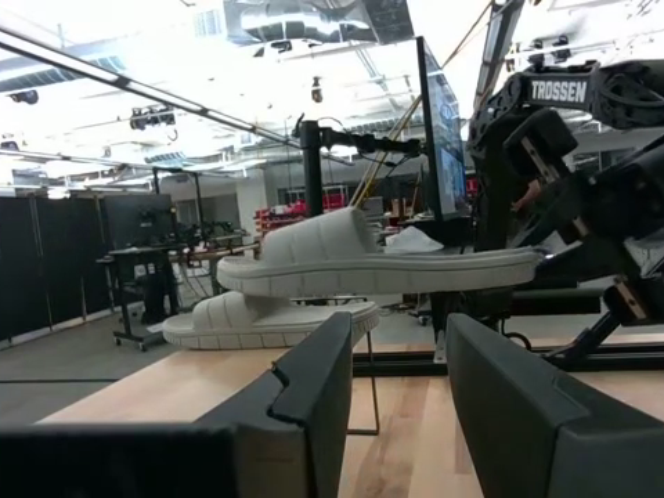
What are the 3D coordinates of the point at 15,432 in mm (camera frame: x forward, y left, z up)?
(37, 26, -15)

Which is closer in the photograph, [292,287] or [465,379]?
[465,379]

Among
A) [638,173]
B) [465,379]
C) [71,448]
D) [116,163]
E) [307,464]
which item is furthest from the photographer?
[116,163]

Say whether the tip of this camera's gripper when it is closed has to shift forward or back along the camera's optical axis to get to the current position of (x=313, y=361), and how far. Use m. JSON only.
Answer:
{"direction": "back", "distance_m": 0.031}

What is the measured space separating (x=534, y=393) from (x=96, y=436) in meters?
0.057

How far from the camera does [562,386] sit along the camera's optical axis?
66 mm

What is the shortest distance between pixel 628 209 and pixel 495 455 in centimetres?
29.9

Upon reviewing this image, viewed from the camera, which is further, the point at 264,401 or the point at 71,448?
the point at 264,401

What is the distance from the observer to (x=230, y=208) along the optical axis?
499.3 cm

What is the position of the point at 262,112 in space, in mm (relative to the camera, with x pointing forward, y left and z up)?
(4871, 743, 1460)

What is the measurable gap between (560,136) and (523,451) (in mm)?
315

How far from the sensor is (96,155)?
503.6 cm

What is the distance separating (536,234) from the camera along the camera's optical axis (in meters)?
0.327

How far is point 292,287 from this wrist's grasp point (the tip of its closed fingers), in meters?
0.225

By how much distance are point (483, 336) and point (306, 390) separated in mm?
40

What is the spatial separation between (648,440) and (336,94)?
199.01 inches

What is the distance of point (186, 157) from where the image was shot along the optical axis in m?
5.109

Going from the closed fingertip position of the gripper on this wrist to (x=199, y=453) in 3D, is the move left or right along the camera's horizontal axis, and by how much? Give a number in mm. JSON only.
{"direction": "left", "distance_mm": 27}

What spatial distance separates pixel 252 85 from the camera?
4.780m

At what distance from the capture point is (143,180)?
5180mm

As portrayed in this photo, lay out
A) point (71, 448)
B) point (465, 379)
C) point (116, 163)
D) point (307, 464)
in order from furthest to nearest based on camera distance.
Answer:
point (116, 163) > point (465, 379) > point (307, 464) > point (71, 448)

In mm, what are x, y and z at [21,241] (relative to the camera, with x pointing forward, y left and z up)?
(4168, 2786, 67)

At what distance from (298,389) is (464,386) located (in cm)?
3.9

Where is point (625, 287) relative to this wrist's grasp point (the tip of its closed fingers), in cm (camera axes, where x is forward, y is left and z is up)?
(22.4, -21.2, -0.9)

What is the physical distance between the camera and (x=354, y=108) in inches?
189.45

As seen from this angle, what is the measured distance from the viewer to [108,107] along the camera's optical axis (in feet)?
16.189

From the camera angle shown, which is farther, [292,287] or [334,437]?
[292,287]
